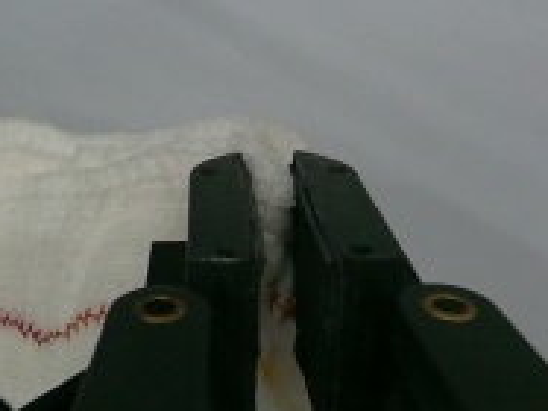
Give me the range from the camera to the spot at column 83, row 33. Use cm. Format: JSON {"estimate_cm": 19.9}
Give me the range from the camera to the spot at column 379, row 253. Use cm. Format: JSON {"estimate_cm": 7.6}
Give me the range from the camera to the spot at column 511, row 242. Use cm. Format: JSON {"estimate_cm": 15.7}
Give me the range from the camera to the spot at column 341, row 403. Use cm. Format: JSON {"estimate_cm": 7.9}
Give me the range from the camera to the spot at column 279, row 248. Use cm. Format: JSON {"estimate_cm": 9.8}
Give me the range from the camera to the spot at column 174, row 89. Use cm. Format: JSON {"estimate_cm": 18.6}
